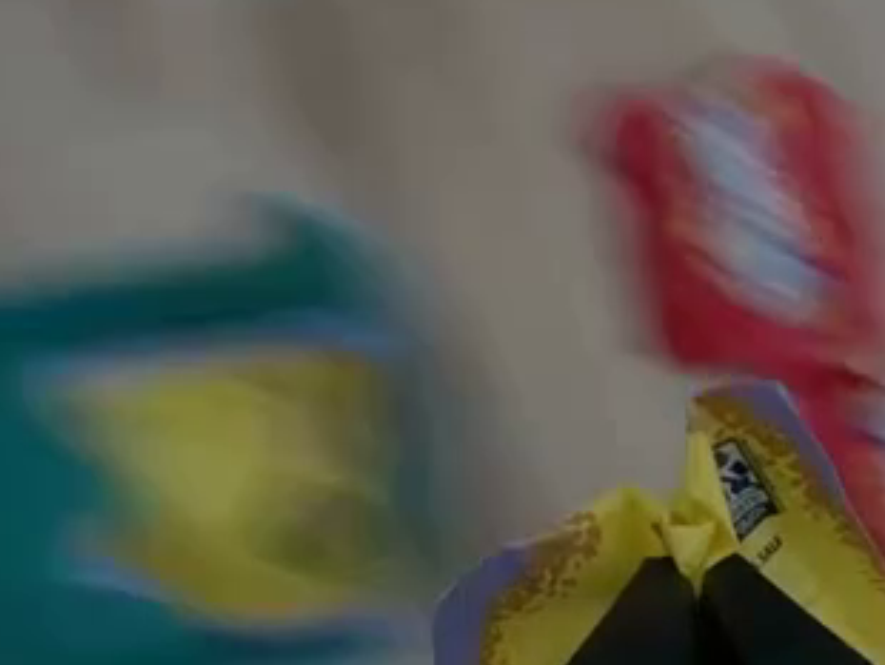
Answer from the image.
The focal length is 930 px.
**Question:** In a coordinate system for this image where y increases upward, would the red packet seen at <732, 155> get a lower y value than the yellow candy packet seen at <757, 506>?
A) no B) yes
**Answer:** A)

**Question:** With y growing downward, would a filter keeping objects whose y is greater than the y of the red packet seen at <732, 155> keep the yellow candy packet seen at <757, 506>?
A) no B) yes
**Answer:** B)

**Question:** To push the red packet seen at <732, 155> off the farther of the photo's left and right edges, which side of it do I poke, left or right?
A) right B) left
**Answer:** A)

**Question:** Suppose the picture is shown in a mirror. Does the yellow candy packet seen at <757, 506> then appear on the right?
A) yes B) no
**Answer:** B)

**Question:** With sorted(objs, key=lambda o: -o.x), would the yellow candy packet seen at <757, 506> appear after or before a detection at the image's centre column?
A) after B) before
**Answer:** B)

